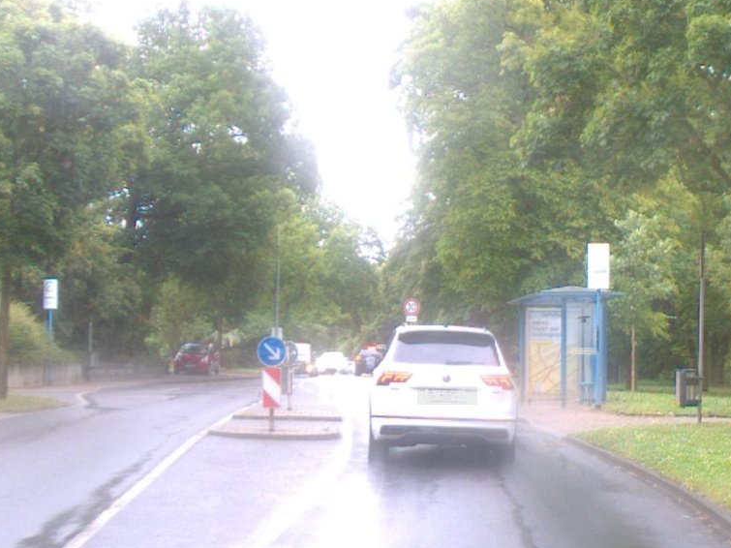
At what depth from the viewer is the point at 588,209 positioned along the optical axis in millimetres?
58173

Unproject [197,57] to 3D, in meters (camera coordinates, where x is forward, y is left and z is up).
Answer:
(69.07, 7.23, 8.95)

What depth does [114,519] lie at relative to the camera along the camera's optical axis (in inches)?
503

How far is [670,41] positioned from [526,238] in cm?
2393

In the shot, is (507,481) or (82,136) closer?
(507,481)

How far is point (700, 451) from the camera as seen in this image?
1883 centimetres

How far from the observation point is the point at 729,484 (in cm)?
1482

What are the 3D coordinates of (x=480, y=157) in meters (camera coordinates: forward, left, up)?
(51.24, -3.79, 3.64)

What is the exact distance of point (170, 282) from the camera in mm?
77007

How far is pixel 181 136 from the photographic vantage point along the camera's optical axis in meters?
67.3

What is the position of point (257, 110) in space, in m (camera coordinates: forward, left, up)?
(68.93, 4.67, 6.75)

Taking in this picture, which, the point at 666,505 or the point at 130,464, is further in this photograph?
the point at 130,464

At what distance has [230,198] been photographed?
6569 centimetres

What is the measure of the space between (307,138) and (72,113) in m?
40.8

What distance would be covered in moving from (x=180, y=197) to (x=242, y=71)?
21.7 ft

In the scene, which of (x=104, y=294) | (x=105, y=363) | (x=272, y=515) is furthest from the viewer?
(x=105, y=363)

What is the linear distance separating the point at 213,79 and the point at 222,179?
517 cm

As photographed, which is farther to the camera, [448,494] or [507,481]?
[507,481]

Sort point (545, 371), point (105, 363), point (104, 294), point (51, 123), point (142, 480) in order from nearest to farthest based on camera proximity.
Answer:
point (142, 480) → point (51, 123) → point (545, 371) → point (104, 294) → point (105, 363)

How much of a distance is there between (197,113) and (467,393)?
49.2 m

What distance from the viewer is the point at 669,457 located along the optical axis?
18139 millimetres

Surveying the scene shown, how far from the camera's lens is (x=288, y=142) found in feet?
227

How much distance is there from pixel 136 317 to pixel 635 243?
27724mm
